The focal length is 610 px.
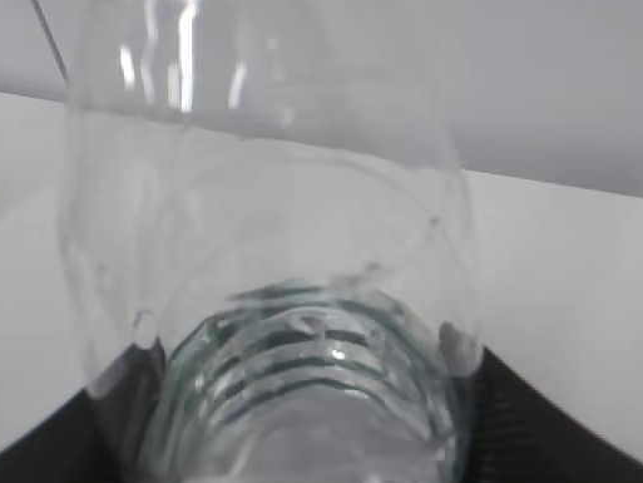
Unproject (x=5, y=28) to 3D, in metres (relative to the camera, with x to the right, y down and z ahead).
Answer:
(-0.229, -0.155, 0.444)

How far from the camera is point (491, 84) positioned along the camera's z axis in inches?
11.35

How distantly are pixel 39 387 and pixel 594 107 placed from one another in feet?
0.849

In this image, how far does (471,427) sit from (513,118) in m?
0.223

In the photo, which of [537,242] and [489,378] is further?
[537,242]

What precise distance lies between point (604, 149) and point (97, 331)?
0.781ft

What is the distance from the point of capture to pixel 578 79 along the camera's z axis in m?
0.267

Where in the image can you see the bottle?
(281, 261)

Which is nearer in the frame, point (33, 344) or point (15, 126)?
point (33, 344)

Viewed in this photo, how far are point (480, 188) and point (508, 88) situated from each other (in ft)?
0.156

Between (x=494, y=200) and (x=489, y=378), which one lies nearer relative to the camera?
(x=489, y=378)

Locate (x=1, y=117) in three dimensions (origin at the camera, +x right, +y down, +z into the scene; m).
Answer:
(-0.232, -0.090, 0.443)

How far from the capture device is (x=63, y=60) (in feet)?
1.419

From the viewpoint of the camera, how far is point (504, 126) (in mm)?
299

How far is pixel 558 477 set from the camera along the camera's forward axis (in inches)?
2.84

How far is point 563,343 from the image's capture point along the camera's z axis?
215 millimetres

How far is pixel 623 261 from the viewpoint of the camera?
239 millimetres

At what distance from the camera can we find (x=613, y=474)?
7.3 centimetres
